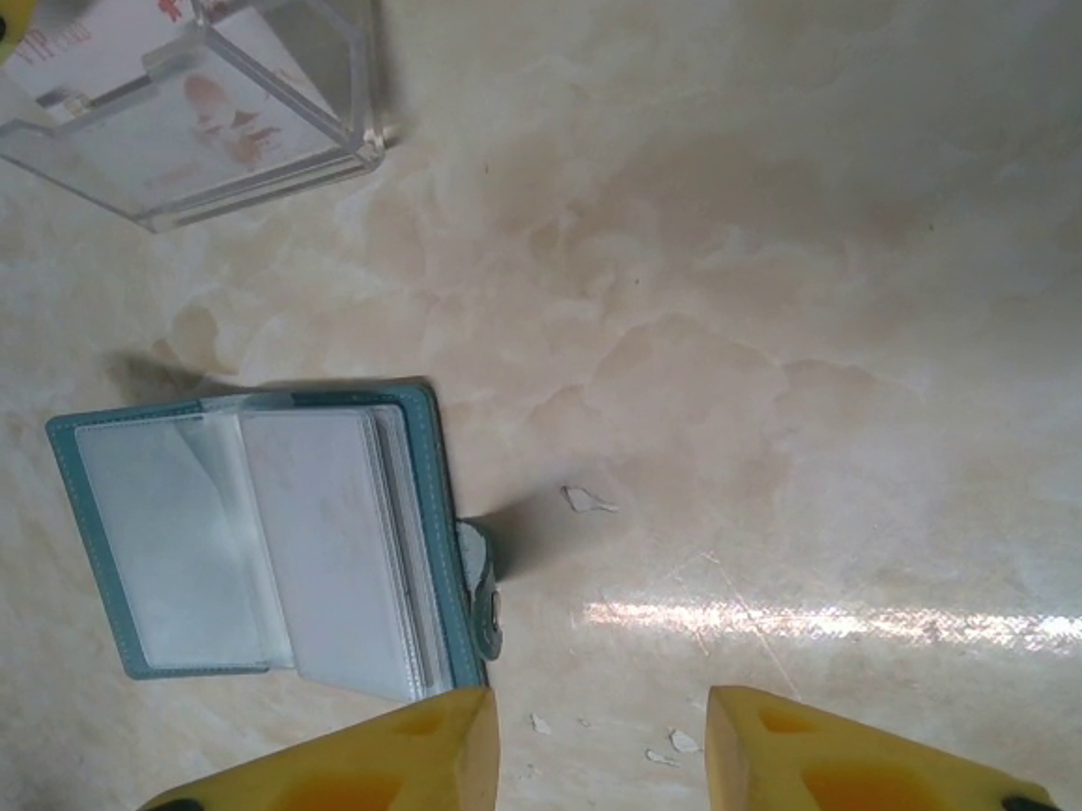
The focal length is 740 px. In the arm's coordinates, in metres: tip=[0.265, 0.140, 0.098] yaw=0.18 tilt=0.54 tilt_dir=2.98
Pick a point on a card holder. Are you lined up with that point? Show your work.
Card holder: pixel (262, 539)
Going straight down, the gripper lands at: (792, 504)
Gap right in the image ≈ -0.179 m
Gap up in the image ≈ -0.042 m
Image right, in the arm's axes = (cos(yaw), sin(yaw)) = (cos(0.18), sin(0.18)) = (0.984, 0.179)
Image up, in the arm's axes = (-sin(yaw), cos(yaw)) = (-0.179, 0.984)
Move = gap right × image right + gap up × image up = -0.179 × (0.984, 0.179) + (-0.042) × (-0.179, 0.984) = (-0.169, -0.073) m
Goal = tip + move = (0.265, 0.140) + (-0.169, -0.073) = (0.096, 0.067) m
Length of the move = √((-0.169)² + (-0.073)²) = 0.184 m
Lined up (within 0.02 m)? 0.184 ≥ 0.02, so no
